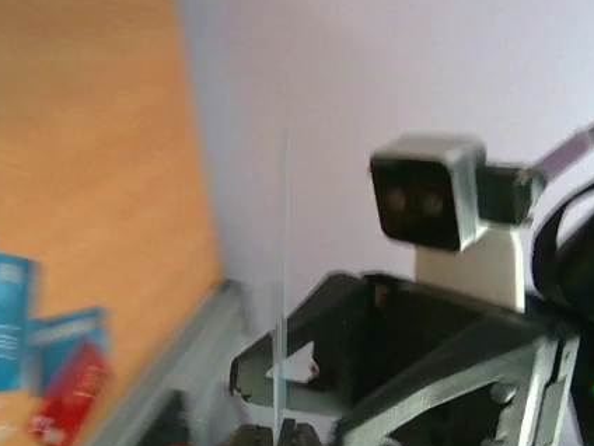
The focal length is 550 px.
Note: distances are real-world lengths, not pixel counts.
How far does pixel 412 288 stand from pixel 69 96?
292mm

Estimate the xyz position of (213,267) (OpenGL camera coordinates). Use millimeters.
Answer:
(-98, -52, -640)

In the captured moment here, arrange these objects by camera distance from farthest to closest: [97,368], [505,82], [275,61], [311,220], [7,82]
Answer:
[311,220], [275,61], [505,82], [97,368], [7,82]

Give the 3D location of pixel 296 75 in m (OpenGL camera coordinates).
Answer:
(-0.001, 0.158, -0.600)

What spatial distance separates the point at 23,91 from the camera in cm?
34.9

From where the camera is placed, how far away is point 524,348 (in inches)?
7.10

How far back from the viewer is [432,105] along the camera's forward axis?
584 millimetres

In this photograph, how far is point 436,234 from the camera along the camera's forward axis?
0.724 feet

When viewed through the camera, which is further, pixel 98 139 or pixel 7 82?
pixel 98 139

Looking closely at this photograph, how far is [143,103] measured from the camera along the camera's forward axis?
493 millimetres

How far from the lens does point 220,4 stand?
58.8 centimetres

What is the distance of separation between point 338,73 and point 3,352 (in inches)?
16.56

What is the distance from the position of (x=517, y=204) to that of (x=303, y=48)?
426 mm

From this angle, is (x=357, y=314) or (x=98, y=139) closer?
(x=357, y=314)

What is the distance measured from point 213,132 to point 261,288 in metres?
0.213

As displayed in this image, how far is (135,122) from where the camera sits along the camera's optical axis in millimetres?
479

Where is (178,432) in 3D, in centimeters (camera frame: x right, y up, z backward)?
(-11.7, -20.8, -52.6)

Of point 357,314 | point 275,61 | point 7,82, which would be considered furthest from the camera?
point 275,61

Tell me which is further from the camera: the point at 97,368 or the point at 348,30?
the point at 348,30

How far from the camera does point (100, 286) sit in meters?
0.425

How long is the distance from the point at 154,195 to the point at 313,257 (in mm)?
242

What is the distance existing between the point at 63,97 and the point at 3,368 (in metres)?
0.190

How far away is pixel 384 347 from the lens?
24.3 cm
